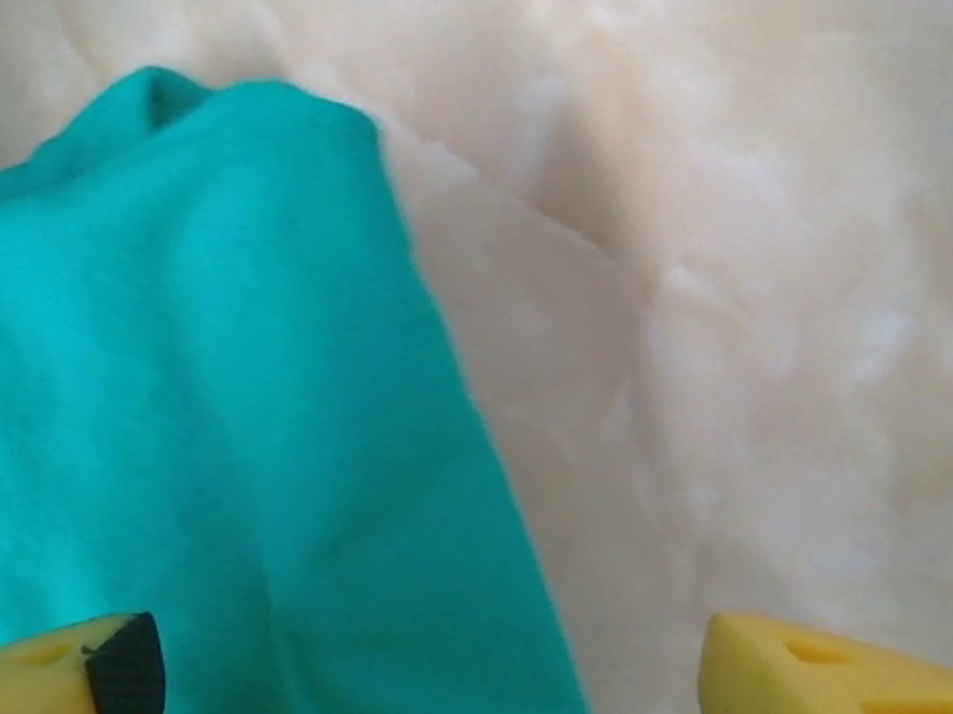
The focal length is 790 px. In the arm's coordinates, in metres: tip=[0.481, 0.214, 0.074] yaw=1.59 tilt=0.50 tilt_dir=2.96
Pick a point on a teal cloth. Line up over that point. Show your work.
Teal cloth: pixel (312, 550)
Where the gripper would land: (401, 569)
Error right in the picture: about -0.015 m
Error up in the picture: about 0.004 m
Picture right, in the arm's axes = (cos(yaw), sin(yaw)) = (cos(1.59), sin(1.59)) = (-0.019, 1.000)
Picture up, in the arm's axes = (-sin(yaw), cos(yaw)) = (-1.000, -0.019)
Move = error right * picture right + error up * picture up = -0.015 * (-0.019, 1.000) + 0.004 * (-1.000, -0.019) = (-0.004, -0.015) m
Goal = tip + move = (0.481, 0.214) + (-0.004, -0.015) = (0.477, 0.199) m
Distance to move = sqrt((-0.004)^2 + (-0.015)^2) = 0.016 m
Lined up already (within 0.02 m)? 0.016 < 0.02, so yes
